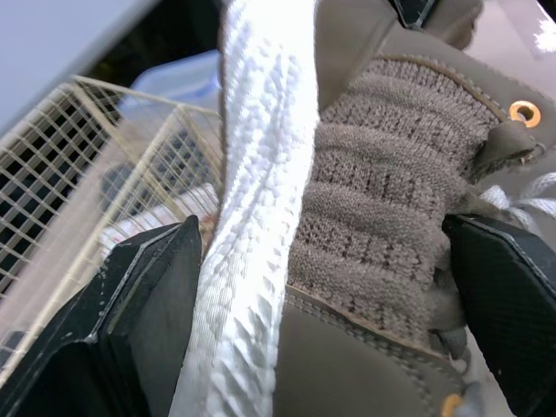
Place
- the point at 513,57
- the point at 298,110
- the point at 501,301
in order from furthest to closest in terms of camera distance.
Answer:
the point at 513,57 > the point at 298,110 > the point at 501,301

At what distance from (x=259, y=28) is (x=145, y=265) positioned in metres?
0.091

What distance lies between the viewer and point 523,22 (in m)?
0.485

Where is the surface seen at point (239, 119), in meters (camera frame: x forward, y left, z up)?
(0.117, 0.012, 0.029)

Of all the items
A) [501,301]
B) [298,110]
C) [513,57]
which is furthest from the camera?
[513,57]

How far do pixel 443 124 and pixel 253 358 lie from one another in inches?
2.93

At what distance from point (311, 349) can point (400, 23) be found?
0.128 metres

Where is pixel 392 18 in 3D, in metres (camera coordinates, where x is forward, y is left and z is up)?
(0.131, -0.042, 0.071)

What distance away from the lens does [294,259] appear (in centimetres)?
8.7

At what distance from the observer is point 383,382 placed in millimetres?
73

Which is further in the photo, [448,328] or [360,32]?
[360,32]

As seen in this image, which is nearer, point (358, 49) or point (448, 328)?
point (448, 328)

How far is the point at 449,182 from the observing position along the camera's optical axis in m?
0.089

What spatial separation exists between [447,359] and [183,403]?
0.059 meters

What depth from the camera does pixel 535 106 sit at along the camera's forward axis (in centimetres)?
9.5

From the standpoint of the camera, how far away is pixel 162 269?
0.071 m

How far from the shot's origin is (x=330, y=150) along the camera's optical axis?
9.9 cm

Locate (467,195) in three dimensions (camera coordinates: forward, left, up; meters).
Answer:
(0.093, -0.050, 0.003)

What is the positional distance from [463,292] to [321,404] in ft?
0.137

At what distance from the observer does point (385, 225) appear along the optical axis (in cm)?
8.5

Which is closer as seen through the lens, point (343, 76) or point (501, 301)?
point (501, 301)

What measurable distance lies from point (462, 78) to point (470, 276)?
5.5 cm

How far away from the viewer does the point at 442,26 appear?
0.455 feet
